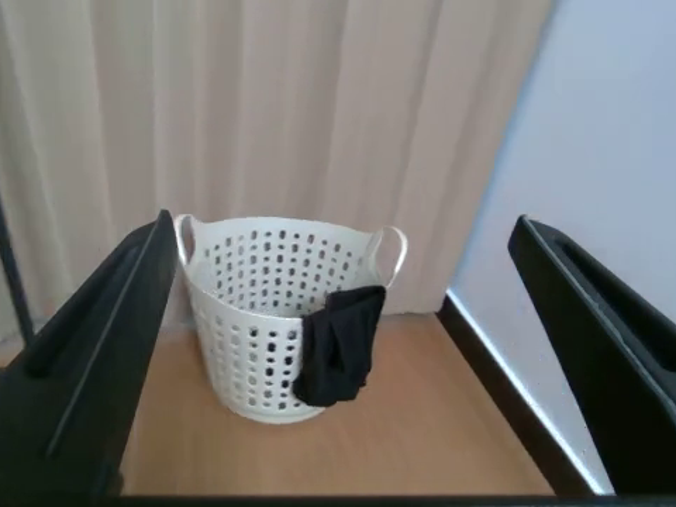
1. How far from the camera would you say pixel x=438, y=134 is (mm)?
1024
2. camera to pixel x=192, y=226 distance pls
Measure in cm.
90.2
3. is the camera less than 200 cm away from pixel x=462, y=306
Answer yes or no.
Yes
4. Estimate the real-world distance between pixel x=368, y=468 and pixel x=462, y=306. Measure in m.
0.524
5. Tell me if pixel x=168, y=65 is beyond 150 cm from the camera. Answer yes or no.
No
